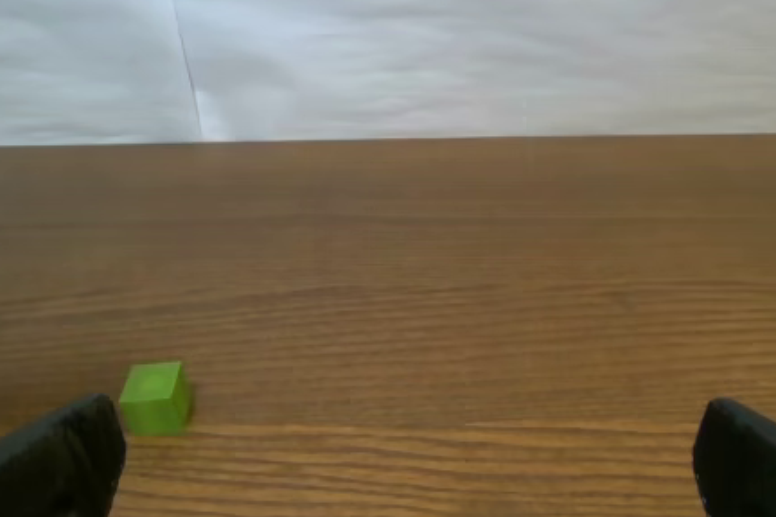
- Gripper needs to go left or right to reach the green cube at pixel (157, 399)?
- left
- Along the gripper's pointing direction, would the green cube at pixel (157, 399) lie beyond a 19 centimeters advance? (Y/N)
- N
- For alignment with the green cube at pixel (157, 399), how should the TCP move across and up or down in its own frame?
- 12.8 centimeters left, 13.3 centimeters down
